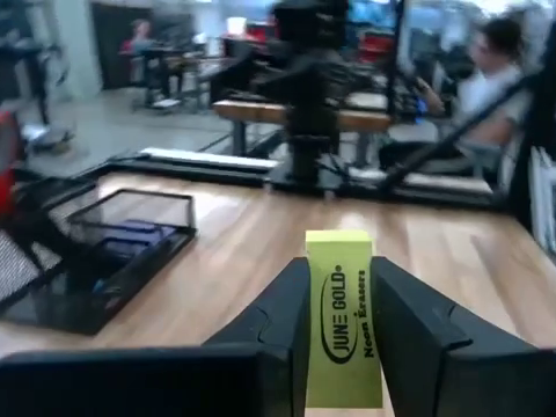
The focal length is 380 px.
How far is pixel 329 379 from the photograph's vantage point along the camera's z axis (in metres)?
0.10

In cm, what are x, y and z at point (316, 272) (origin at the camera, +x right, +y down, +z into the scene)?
(1.1, 1.8, 10.3)

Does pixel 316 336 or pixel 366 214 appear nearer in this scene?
pixel 316 336

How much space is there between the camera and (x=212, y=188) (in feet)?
2.23

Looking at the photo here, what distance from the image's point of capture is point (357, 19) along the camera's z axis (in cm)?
42.8

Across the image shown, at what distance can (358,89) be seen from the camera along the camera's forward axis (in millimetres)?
416

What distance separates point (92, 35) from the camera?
4.57 m

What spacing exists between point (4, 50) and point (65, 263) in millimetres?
4099

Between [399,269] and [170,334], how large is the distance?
287mm

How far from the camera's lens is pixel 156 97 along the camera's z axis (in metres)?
5.29

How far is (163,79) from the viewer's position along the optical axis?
5.21 metres

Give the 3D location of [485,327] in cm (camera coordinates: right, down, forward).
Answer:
(3.6, 2.1, 6.2)

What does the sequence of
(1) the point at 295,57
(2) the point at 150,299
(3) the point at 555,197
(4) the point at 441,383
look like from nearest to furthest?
(4) the point at 441,383 < (2) the point at 150,299 < (1) the point at 295,57 < (3) the point at 555,197

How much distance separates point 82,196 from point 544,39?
61.1 centimetres

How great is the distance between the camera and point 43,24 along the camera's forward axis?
3852 millimetres

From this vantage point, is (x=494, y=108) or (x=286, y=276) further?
(x=494, y=108)

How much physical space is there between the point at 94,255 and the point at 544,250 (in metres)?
0.56

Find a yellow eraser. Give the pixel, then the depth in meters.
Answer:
(339,327), 0.097 meters
